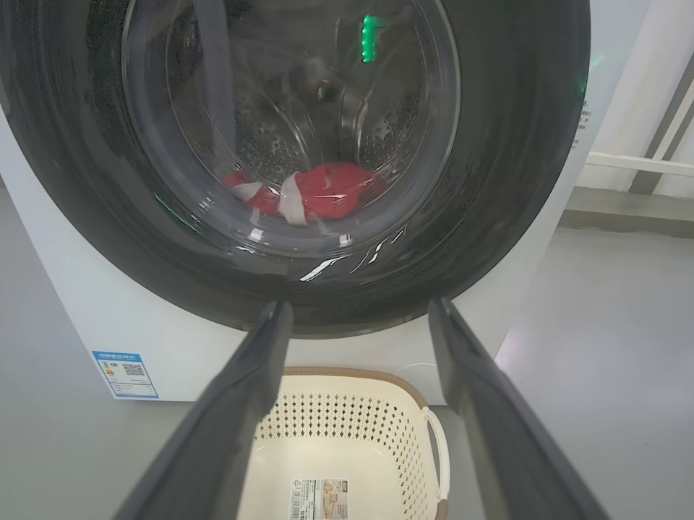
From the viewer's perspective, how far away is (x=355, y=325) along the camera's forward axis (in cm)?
40.8

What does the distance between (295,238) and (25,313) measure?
0.740 metres

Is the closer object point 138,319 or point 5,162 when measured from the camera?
point 5,162

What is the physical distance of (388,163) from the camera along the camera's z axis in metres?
0.399

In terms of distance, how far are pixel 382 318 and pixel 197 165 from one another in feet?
0.921

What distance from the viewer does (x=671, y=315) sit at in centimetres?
83.0

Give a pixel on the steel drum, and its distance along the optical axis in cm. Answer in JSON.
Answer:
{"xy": [273, 144], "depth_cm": 41.6}

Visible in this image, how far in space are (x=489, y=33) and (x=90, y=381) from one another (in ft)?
2.601

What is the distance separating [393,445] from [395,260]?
0.318m

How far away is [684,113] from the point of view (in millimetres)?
1044

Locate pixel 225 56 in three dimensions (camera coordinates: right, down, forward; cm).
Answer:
(-12.2, -20.3, 34.5)

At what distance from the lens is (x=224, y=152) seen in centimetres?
41.8

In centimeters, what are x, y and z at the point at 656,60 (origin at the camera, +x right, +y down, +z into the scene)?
(95.2, -61.6, 99.0)

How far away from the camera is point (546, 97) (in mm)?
268

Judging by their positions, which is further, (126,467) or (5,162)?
(126,467)

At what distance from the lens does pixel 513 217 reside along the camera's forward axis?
326 millimetres

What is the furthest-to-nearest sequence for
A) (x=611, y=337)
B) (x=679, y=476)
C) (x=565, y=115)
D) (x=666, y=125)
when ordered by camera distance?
(x=666, y=125), (x=611, y=337), (x=679, y=476), (x=565, y=115)

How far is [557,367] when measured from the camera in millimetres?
695
